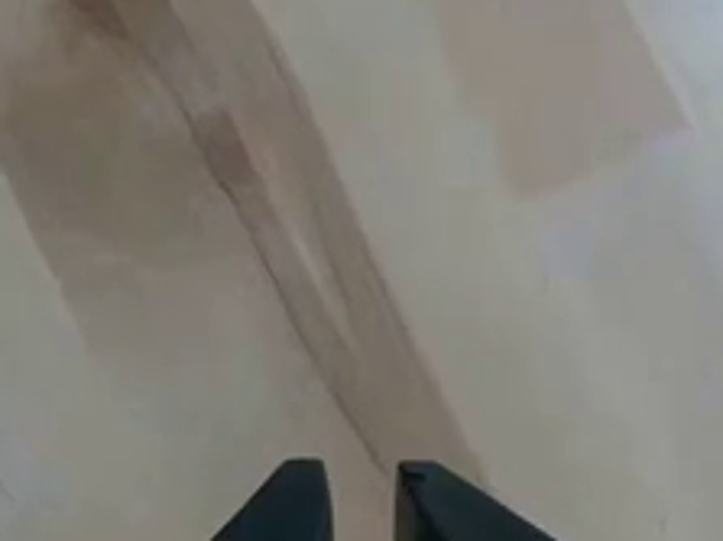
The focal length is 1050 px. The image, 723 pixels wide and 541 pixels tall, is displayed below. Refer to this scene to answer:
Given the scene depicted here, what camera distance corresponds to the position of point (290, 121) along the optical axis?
21.0cm

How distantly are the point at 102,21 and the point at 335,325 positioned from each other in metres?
0.075

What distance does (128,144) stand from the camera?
0.202 metres

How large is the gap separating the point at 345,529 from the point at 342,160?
71mm

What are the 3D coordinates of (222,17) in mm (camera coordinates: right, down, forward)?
(-28, -50, 212)

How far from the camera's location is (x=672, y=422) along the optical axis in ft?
0.699

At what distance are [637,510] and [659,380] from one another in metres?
0.026

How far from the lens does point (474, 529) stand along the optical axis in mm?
90

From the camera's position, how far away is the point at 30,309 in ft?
0.625

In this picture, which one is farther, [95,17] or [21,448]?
[95,17]

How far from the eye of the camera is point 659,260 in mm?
220

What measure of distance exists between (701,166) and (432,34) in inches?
2.46

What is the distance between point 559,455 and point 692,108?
80mm

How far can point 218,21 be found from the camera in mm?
211

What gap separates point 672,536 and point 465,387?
0.050 meters

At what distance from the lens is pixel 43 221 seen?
195 millimetres

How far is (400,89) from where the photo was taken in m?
0.216

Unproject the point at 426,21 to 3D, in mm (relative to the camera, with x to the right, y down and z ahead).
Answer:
(13, -51, 221)

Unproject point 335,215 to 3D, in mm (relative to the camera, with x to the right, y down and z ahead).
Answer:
(-5, -10, 208)

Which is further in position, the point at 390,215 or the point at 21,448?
the point at 390,215

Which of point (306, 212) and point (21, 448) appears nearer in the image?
point (21, 448)
